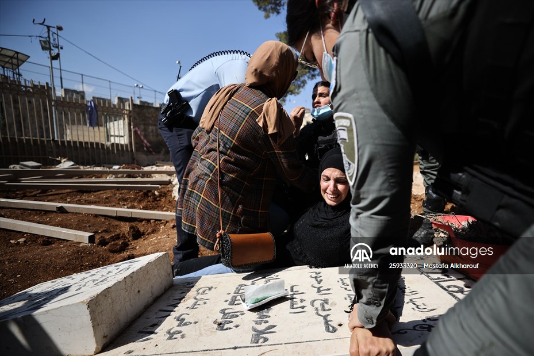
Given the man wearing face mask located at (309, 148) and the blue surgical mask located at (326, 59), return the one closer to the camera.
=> The blue surgical mask
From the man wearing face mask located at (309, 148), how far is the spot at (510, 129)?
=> Roughly 1.67 m
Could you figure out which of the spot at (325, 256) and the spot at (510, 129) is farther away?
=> The spot at (325, 256)
